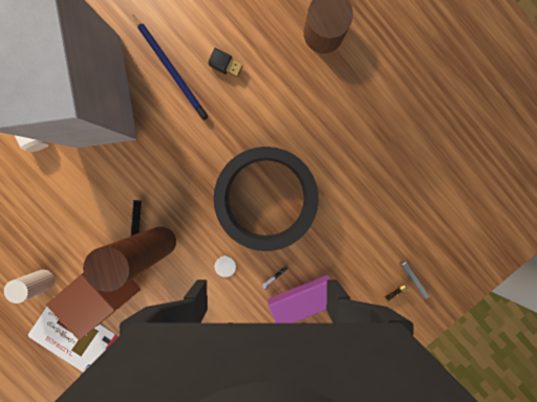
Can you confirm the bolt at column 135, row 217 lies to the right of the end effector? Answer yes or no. No
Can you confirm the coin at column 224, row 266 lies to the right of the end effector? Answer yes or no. No
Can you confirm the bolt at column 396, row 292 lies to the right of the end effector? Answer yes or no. Yes
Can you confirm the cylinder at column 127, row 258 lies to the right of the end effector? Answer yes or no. No
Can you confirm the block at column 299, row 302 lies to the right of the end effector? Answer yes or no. Yes
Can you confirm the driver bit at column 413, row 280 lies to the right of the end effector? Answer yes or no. Yes
